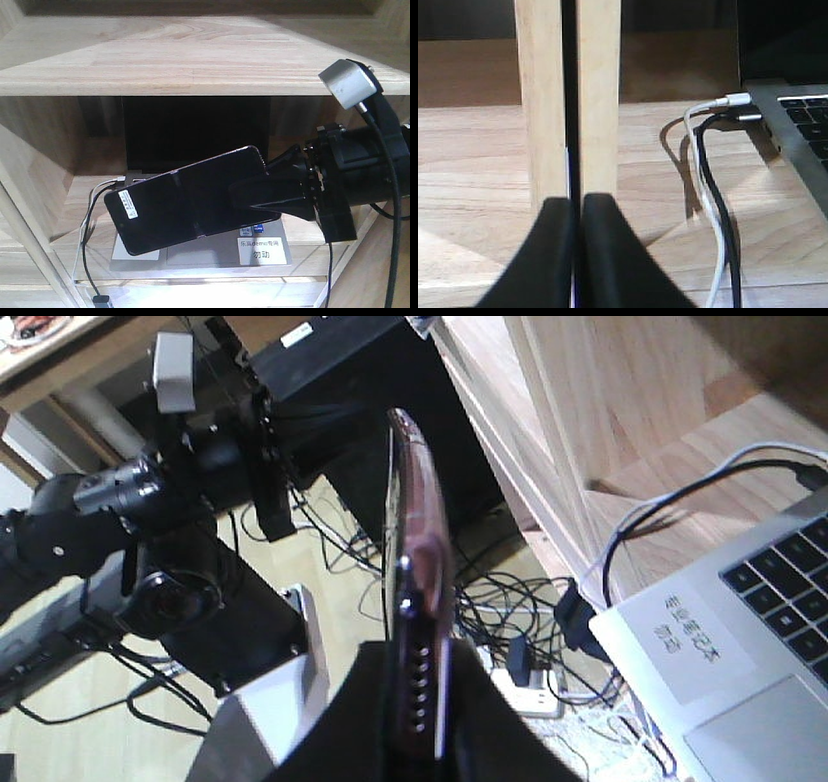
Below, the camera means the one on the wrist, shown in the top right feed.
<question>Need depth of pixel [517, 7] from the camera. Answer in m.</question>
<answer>0.213 metres.</answer>
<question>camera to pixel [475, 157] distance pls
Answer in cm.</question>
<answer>38.2 centimetres.</answer>
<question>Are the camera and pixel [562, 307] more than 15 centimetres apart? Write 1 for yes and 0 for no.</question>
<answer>0</answer>
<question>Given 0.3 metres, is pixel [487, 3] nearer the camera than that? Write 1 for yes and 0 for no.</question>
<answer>0</answer>
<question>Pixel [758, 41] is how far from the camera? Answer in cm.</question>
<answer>44.4 centimetres.</answer>
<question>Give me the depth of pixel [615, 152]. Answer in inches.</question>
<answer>10.5 inches.</answer>
